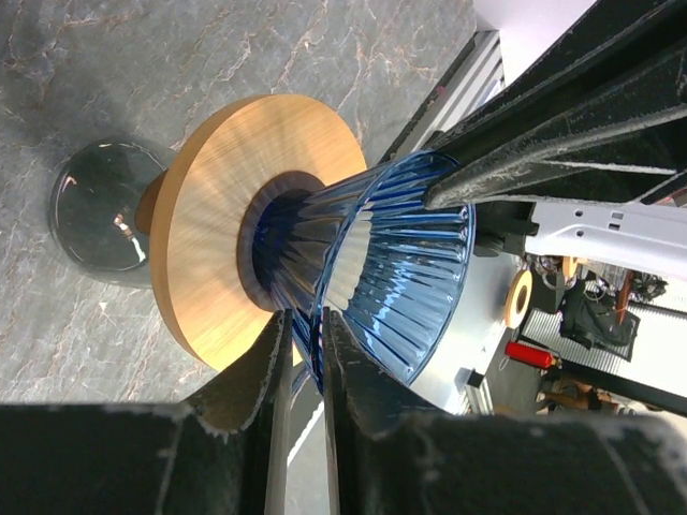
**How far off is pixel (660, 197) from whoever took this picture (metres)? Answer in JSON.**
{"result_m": 0.171}

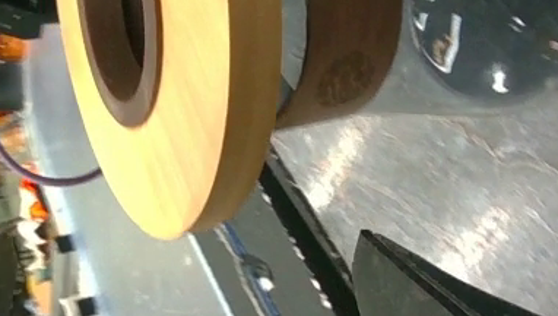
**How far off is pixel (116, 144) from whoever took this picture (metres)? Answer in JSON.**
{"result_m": 0.177}

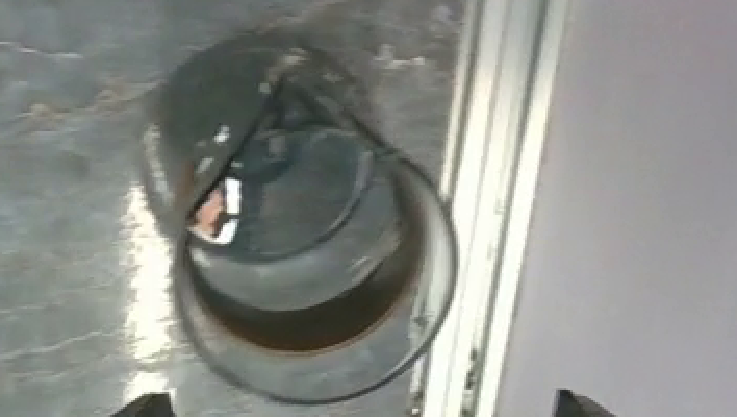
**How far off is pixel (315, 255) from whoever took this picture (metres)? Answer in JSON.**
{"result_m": 0.358}

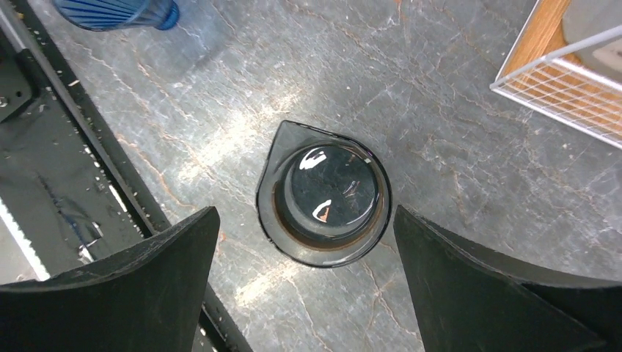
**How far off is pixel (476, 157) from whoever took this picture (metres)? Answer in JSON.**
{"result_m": 0.277}

